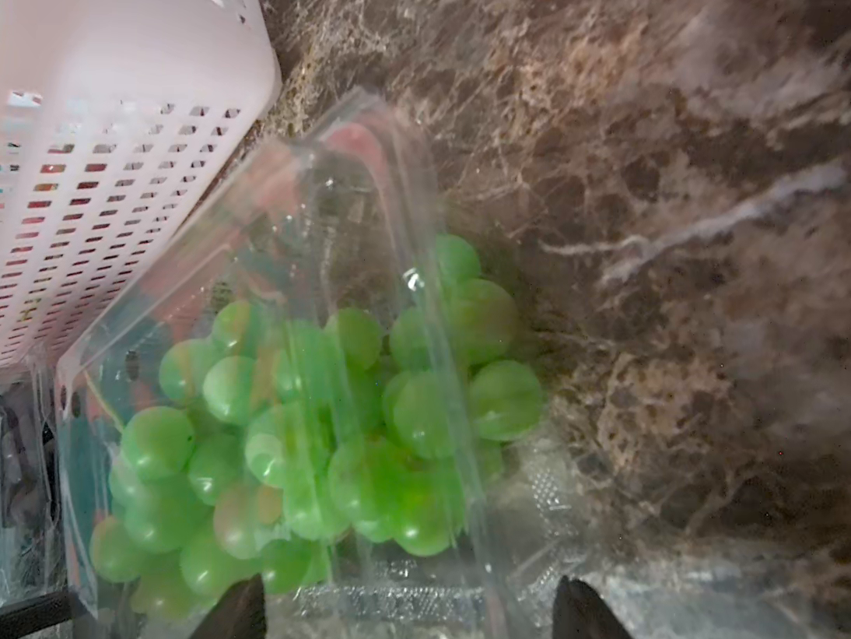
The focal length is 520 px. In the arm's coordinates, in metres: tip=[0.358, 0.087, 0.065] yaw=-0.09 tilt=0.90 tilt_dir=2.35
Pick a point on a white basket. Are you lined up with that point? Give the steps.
White basket: pixel (81, 61)
Going straight down, the gripper lands at: (553, 530)
Offset right in the image ≈ -0.096 m
Offset up in the image ≈ 0.117 m
Image right, in the arm's axes = (cos(yaw), sin(yaw)) = (cos(-0.09), sin(-0.09)) = (0.996, -0.090)
Image up, in the arm's axes = (-sin(yaw), cos(yaw)) = (0.090, 0.996)
Move = offset right * image right + offset up * image up = -0.096 * (0.996, -0.090) + 0.117 * (0.090, 0.996) = (-0.085, 0.125) m
Goal = tip + move = (0.358, 0.087) + (-0.085, 0.125) = (0.273, 0.212) m
Length of the move = sqrt((-0.085)^2 + 0.125^2) = 0.151 m
Lined up (within 0.02 m)? 0.151 >= 0.02, so no
